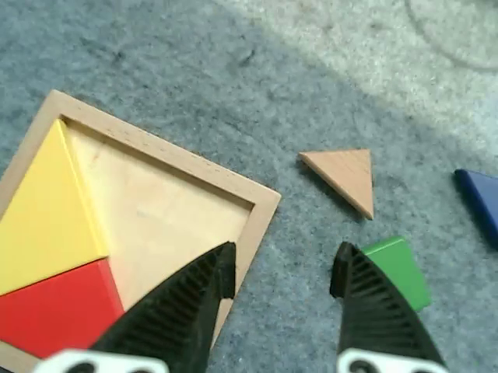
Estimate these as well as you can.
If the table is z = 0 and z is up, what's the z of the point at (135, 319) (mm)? 85 millimetres.
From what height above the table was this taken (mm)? 176 millimetres.
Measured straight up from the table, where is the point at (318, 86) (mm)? 0 millimetres.
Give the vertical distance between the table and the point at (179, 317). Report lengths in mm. 82 millimetres.
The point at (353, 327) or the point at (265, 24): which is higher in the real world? The point at (353, 327).
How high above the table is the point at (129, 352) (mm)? 95 millimetres.
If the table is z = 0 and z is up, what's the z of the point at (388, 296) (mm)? 80 millimetres.
